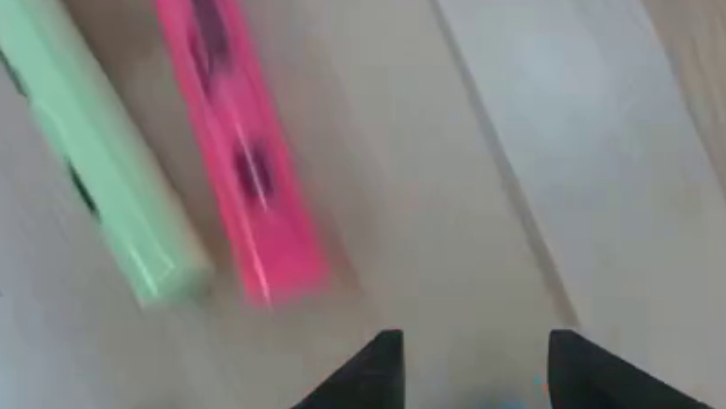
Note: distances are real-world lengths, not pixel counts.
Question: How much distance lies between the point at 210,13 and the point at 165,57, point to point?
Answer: 0.9 inches.

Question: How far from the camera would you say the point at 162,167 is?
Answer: 5.7 inches.

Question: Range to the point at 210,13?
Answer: 5.0 inches.

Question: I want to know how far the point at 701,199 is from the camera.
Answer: 5.2 inches.

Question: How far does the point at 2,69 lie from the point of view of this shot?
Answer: 5.8 inches.

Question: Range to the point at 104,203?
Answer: 5.0 inches.

